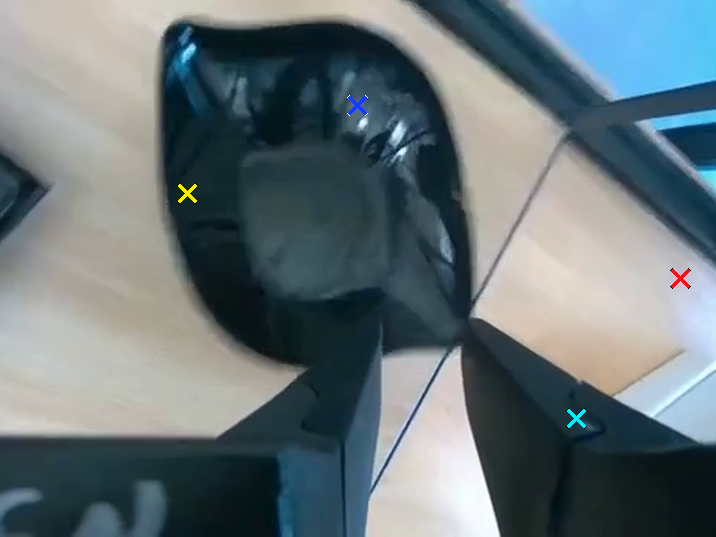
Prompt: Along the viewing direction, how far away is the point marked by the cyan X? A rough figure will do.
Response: 0.06 metres

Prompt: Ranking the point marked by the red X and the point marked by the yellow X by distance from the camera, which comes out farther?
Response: The point marked by the red X

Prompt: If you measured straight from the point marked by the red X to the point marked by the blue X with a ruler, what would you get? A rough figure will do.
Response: 0.22 metres

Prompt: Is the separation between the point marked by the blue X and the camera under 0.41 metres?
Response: Yes

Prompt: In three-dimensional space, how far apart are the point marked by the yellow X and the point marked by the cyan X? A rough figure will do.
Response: 0.14 metres

